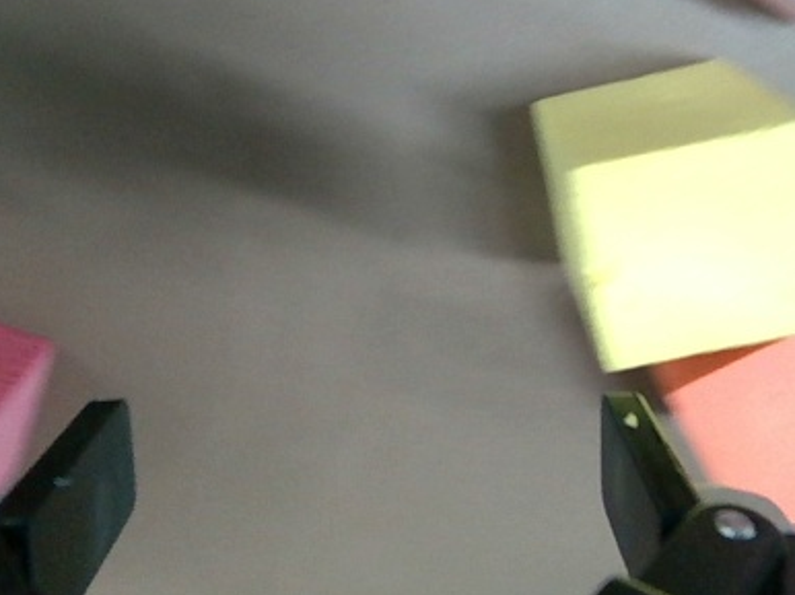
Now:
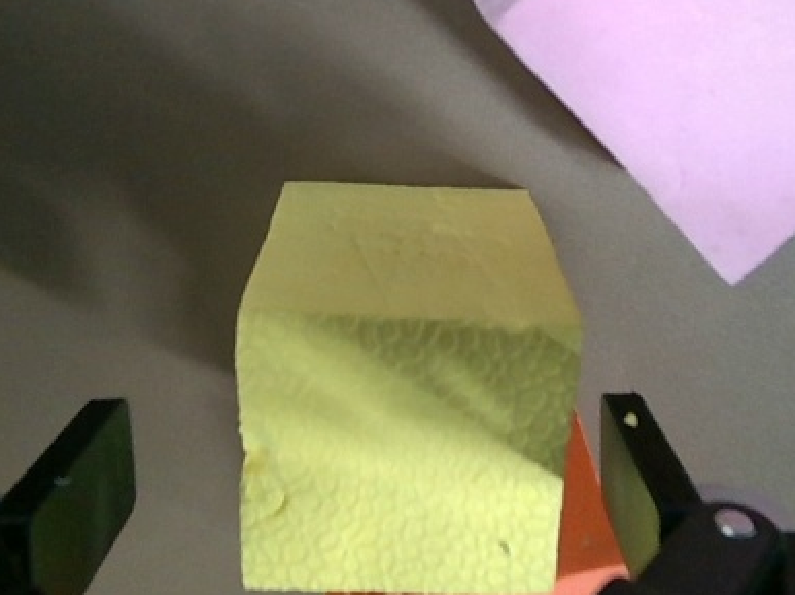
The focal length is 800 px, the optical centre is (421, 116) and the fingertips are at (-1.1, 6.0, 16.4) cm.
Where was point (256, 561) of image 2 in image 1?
[617, 347]
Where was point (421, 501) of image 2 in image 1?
[724, 277]
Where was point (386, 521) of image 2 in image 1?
[703, 296]
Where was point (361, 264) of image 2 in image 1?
[628, 130]
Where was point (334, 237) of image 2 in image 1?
[597, 121]
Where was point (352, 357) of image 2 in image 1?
[653, 183]
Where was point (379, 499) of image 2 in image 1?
[696, 281]
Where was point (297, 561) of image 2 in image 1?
[646, 340]
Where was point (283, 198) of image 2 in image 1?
[538, 111]
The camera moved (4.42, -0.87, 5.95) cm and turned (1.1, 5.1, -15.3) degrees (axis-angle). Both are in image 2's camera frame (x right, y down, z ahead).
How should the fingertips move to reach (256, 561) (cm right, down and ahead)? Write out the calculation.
Match in image 1: (617, 347)
Lens distortion: small
Without the rotation = (617, 347) rotated by (-1.1, -5.1, 15.3) degrees = (476, 394)
Parallax in x = 476 - 256 = 220 px
Pixels from centre = 476 - 421 = 55 px
Depth = (focal length × move right - pixels from centre × move ahead) / parallax = (800 × 4.42 - 55 × 5.95) / 220 = (3536 - 327.25) / 220 = 3208.75 / 220 = 14.6 cm
Right of the camera = (x - centre x) × depth / focal length = (256 - 421) × 14.6 / 800 = -3.0 cm
Down from the camera = (y - centre y) × depth / focal length = (561 - 116) × 14.6 / 800 = 8.1 cm
From the fingertips = (right, down, depth) - fingertips = (-3.0, 8.1, 14.6) - (-1.1, 6.0, 16.4) = (-1.9, 2.1, -1.8) cm
If I closed now, would that point be between the fingertips? no
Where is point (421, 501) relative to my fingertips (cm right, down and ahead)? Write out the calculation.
Match in image 1: (724, 277)
Lens distortion: small
Without the rotation = (724, 277) rotated by (-1.1, -5.1, 15.3) degrees = (594, 352)
Parallax in x = 594 - 421 = 173 px
Pixels from centre = 594 - 421 = 173 px
Depth = (focal length × move right - pixels from centre × move ahead) / parallax = (800 × 4.42 - 173 × 5.95) / 173 = (3536 - 1029.35) / 173 = 2506.65 / 173 = 14.5 cm
Right of the camera = (x - centre x) × depth / focal length = (421 - 421) × 14.5 / 800 = 0.0 cm
Down from the camera = (y - centre y) × depth / focal length = (501 - 116) × 14.5 / 800 = 7.0 cm
From the fingertips = (right, down, depth) - fingertips = (0.0, 7.0, 14.5) - (-1.1, 6.0, 16.4) = (1.1, 1.0, -1.9) cm
If I closed now, would that point be between the fingertips? yes
